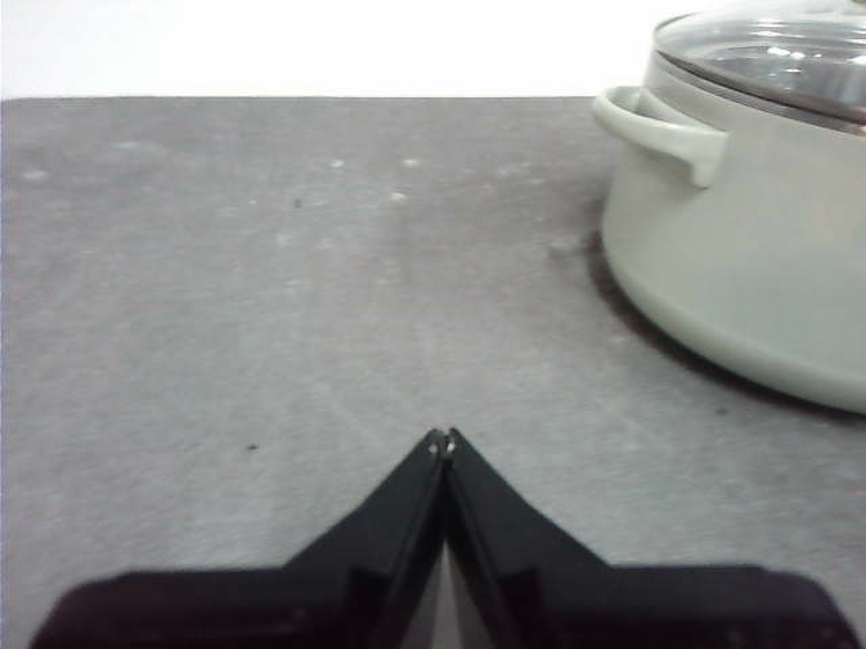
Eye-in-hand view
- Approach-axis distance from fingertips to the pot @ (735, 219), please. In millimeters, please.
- 147 mm
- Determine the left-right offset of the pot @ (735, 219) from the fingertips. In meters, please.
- 0.124 m to the right
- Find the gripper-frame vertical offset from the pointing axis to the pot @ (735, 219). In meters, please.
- 0.022 m up
